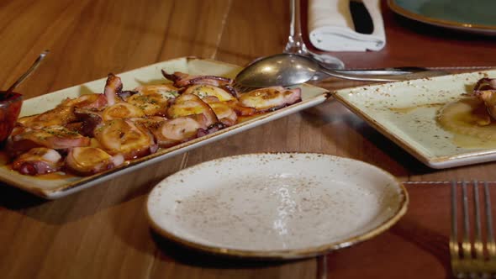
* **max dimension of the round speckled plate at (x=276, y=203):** 171 millimetres
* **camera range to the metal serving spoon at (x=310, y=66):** 906 millimetres
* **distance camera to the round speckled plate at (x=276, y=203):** 637 millimetres
